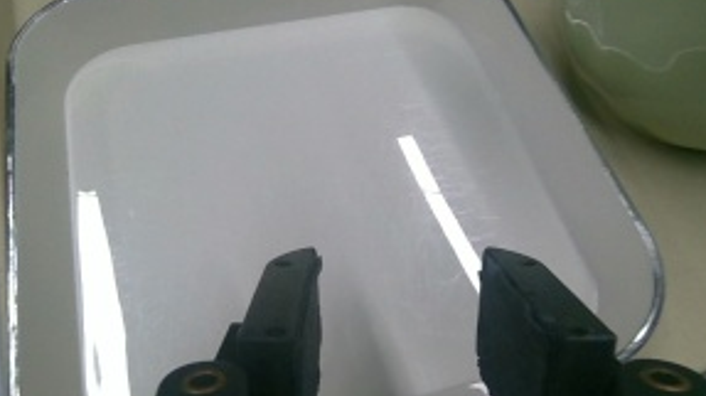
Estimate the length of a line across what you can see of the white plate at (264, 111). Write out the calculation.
Real size ~ 17.7 cm
Opposite edges: (10, 227), (619, 187)
Size in pixels = sqrt((619 - 10)**2 + (227 - 187)**2) = 610 px
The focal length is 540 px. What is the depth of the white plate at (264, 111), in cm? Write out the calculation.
Depth = focal length * real size / size in pixels = 540 * 17.7 / 610 = 15.7 cm
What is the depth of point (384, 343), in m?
0.139
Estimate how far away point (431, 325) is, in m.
0.142
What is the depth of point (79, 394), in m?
0.131
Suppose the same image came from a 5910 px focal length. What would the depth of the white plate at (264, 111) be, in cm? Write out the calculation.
Depth = focal length * real size / size in pixels = 5910 * 17.7 / 610 = 171.5 cm
